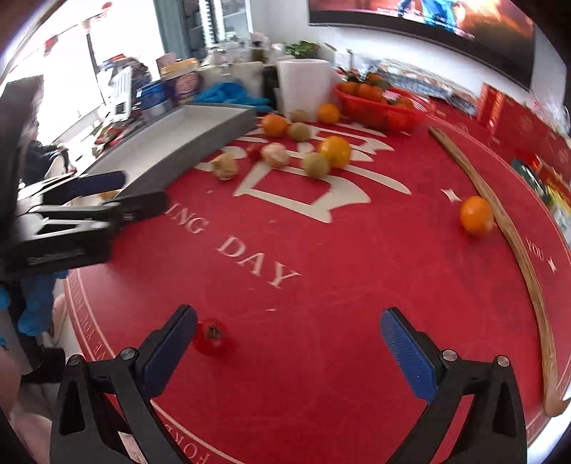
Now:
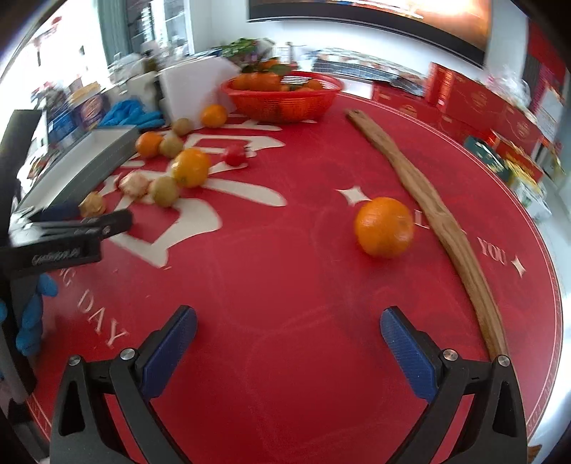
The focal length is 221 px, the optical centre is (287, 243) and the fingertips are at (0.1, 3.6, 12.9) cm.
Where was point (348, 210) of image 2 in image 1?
[450, 205]
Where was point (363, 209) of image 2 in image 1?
[466, 202]
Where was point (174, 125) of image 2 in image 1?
[290, 114]
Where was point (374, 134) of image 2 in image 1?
[453, 150]
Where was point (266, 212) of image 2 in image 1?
[399, 196]
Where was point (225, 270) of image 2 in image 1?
[383, 231]
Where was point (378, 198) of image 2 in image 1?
[473, 197]
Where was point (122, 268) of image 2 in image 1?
[281, 221]
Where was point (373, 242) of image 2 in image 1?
[473, 224]
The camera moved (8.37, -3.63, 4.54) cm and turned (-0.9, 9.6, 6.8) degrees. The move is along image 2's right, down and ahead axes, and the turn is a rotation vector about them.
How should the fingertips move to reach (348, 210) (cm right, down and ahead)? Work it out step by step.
Match in image 1: (450, 205)
Lens distortion: too large to triangulate
Depth ≈ 15.8 cm
Right of the camera = (x − centre x) × depth / focal length = (348 − 287) × 15.8 / 221 = 4.4 cm
Down from the camera = (y − centre y) × depth / focal length = (210 − 243) × 15.8 / 221 = -2.4 cm
From the fingertips = (right, down, depth) − fingertips = (4.4, -2.4, 15.8) − (0.1, 3.6, 12.9) = (4.3, -6.0, 2.9) cm
Between the fingers? no
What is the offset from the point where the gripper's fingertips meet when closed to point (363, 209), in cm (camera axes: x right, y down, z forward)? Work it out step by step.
Match in image 1: (466, 202)
Lens distortion: too large to triangulate
Depth ≈ 12.7 cm
Right of the camera ≈ 4.6 cm
Down from the camera ≈ -2.1 cm
From the fingertips = (right, down, depth) − fingertips = (4.6, -2.1, 12.7) − (0.1, 3.6, 12.9) = (4.5, -5.7, -0.2) cm
Between the fingers? no
